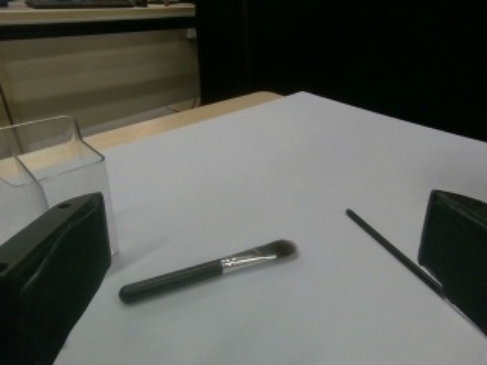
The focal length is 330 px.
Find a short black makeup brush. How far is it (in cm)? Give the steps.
Position in the image: (209, 269)
Edges: (119, 297), (294, 245)
Size in the image = sqrt((294 - 119)**2 + (297 - 245)**2) = 183 px
Physical size ~ 14.0 cm
Depth = focal length * physical size / size in the image = 330 * 14.0 / 183 = 25.2 cm
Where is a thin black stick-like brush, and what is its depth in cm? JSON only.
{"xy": [390, 251], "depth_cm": 28.2}
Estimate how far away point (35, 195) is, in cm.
19.8
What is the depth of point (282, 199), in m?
0.344
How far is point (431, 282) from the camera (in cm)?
25.2
